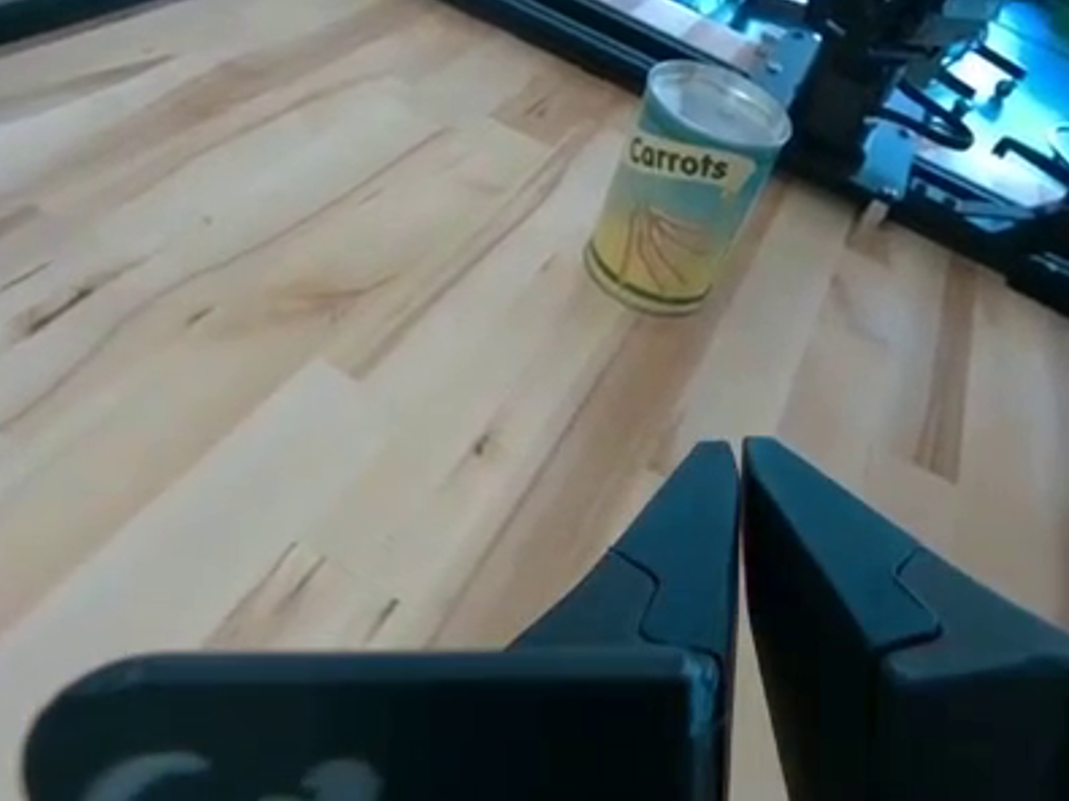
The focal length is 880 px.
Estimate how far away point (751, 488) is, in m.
0.091
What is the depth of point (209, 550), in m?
0.266
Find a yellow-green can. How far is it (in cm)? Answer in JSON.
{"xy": [710, 139], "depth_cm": 36.7}
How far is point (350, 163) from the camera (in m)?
0.427
